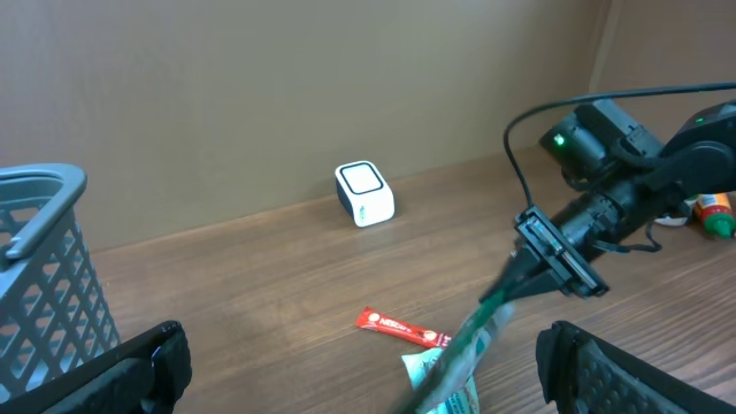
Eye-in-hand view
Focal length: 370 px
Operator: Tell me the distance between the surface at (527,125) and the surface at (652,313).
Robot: approx 60.5 centimetres
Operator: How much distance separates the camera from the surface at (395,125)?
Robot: It's about 83.4 centimetres away.
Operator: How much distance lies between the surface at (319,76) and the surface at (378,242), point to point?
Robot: About 33.5 centimetres.
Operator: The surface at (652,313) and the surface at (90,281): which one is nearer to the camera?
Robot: The surface at (90,281) sits closer.
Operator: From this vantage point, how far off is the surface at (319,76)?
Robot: Estimated at 71.1 centimetres.
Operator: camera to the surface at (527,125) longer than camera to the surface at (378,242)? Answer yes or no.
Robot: yes
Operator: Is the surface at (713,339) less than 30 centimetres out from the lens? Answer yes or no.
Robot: no
